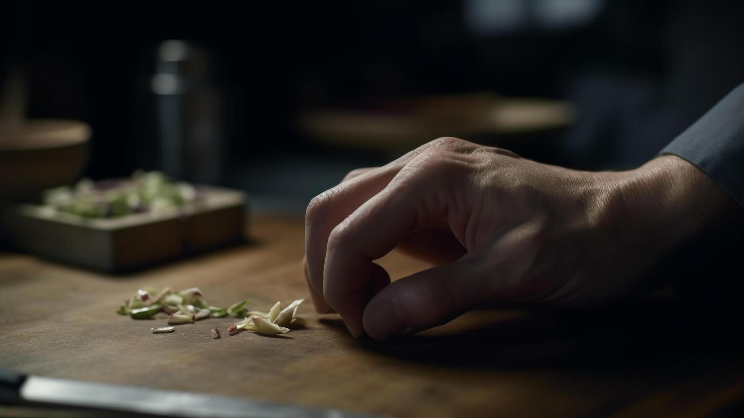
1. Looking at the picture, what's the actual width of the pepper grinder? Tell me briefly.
4.8 centimeters or so.
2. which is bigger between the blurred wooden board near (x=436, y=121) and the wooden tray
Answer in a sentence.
The blurred wooden board is physically larger.
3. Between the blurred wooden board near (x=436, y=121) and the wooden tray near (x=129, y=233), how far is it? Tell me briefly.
Around 54.7 centimeters.
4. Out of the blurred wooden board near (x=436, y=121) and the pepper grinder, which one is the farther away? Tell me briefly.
the blurred wooden board
